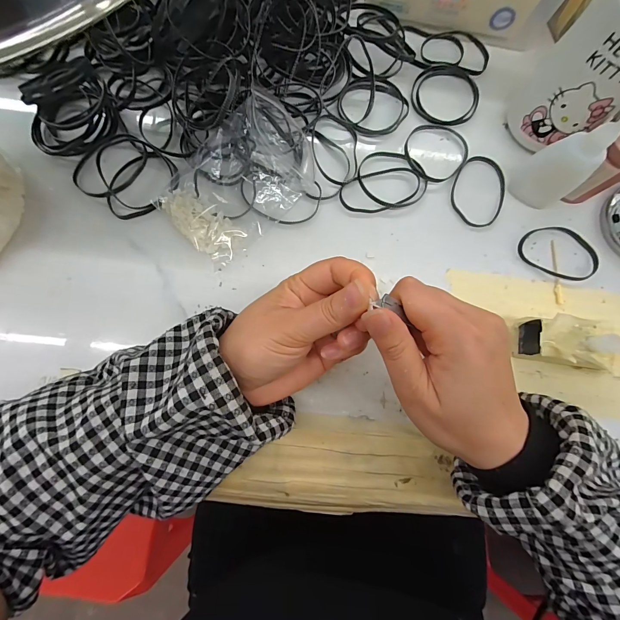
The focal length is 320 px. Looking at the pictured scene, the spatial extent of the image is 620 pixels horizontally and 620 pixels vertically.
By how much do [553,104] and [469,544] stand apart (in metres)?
0.509

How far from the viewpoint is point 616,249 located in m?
0.289

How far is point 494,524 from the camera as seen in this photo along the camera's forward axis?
0.590ft

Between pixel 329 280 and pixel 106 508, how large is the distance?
0.687 ft

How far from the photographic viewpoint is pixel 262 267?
0.279 m

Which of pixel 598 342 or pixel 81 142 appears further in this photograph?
pixel 81 142

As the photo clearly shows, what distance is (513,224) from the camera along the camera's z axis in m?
0.296

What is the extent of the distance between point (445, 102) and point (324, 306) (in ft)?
0.867

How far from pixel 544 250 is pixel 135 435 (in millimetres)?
353

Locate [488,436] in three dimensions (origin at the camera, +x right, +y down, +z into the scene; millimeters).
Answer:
(97, 69, 174)

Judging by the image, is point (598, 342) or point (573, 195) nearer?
point (598, 342)

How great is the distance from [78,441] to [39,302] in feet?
0.480

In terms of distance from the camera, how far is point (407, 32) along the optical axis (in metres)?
0.316

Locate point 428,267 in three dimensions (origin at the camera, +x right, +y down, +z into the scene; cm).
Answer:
(10.6, -3.8, 28.7)

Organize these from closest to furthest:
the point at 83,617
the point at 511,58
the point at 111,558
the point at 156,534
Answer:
the point at 511,58
the point at 111,558
the point at 156,534
the point at 83,617

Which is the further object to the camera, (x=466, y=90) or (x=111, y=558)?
(x=111, y=558)

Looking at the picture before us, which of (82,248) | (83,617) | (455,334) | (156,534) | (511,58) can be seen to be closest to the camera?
(455,334)

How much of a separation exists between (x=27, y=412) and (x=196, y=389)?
0.401 ft

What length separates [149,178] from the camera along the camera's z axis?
287 millimetres

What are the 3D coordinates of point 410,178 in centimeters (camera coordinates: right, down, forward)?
(9.2, -12.0, 29.2)

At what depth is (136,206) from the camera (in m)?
0.282

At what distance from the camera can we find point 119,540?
1.598ft

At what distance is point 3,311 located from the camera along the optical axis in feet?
0.886
